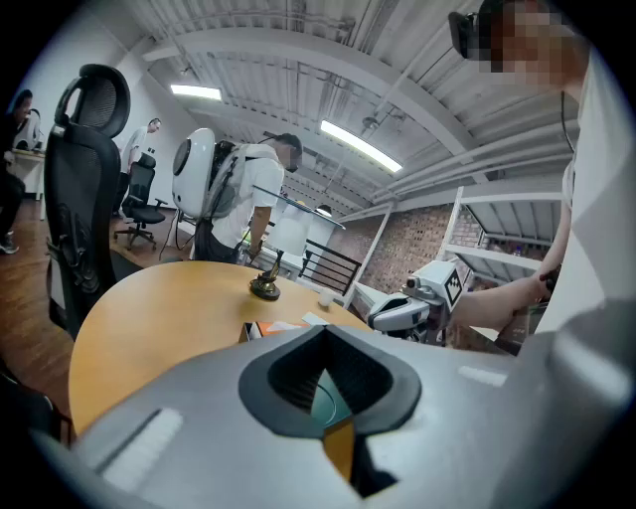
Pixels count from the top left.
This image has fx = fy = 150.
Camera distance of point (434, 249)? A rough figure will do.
~191 cm.
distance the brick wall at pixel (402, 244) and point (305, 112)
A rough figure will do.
~307 cm.
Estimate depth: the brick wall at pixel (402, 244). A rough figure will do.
~263 cm.
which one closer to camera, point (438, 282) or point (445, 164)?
Point (438, 282).
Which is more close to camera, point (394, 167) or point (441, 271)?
Point (441, 271).
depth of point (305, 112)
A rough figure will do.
~216 cm.
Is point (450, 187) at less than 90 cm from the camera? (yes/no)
No.
